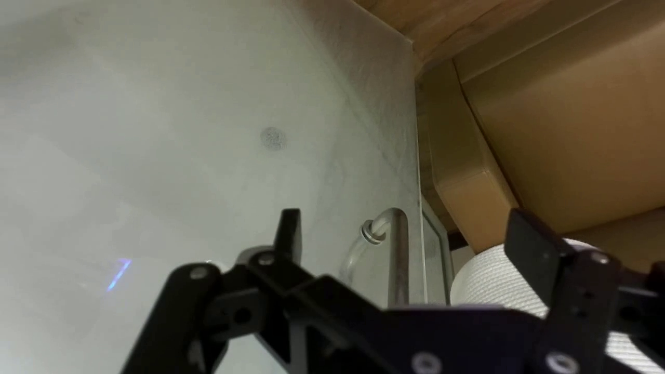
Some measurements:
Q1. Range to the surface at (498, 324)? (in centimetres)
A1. 9.2 cm.

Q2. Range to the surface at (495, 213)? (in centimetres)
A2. 70.6 cm.

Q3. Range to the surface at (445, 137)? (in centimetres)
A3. 83.2 cm.

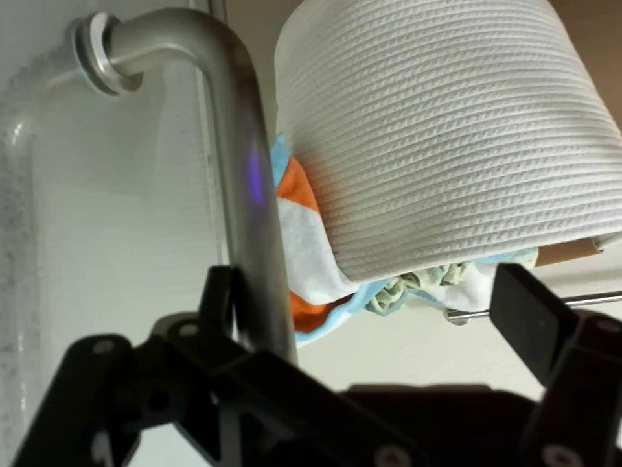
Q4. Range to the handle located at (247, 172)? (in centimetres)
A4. 15.2 cm.

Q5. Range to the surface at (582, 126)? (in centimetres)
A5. 47.4 cm.

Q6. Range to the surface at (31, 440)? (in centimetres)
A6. 7.8 cm.

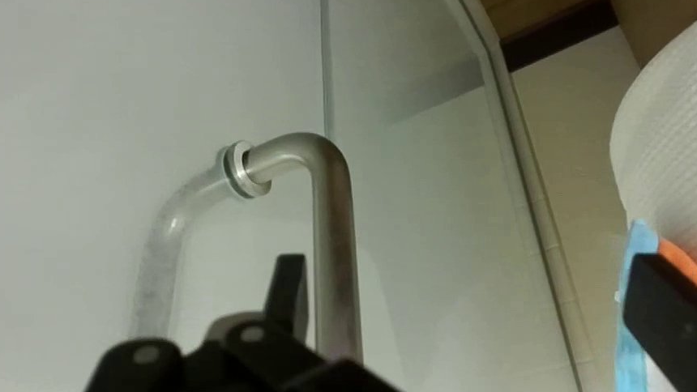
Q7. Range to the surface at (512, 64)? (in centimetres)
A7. 129.0 cm.

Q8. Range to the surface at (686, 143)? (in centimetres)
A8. 49.1 cm.

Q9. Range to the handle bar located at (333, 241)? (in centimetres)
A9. 24.7 cm.

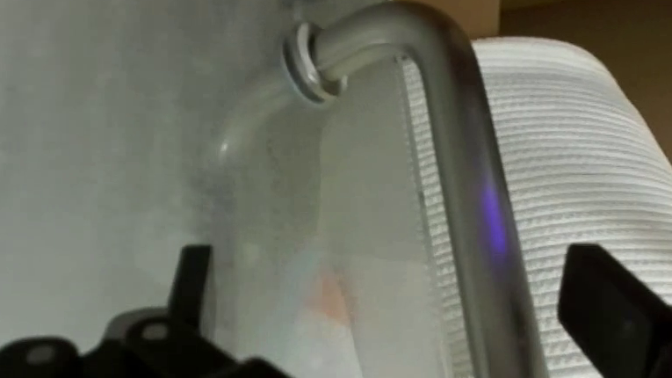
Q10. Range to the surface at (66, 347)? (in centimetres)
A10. 10.6 cm.

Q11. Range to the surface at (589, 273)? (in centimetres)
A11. 15.3 cm.

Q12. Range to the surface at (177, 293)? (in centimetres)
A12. 13.0 cm.

